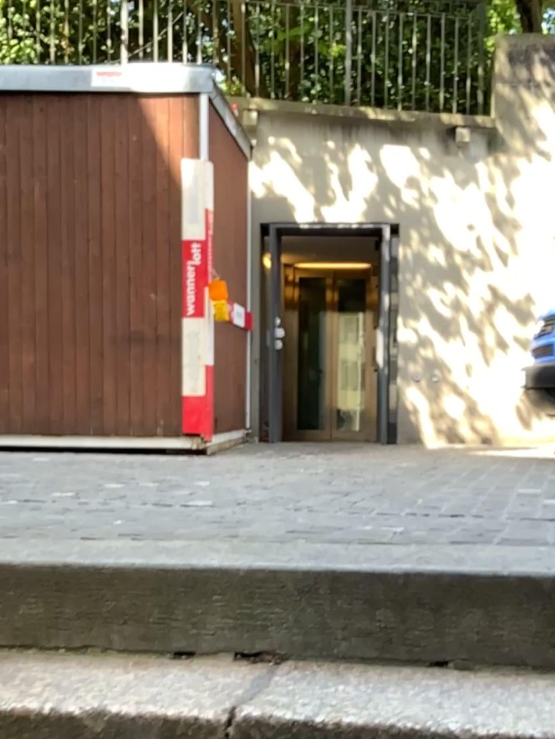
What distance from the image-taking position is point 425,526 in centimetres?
222

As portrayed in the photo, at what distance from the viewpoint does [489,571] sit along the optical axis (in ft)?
5.51

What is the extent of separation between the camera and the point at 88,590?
1825mm

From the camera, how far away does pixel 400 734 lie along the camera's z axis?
4.51ft

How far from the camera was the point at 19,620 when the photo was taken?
183 cm

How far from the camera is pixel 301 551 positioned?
6.33ft
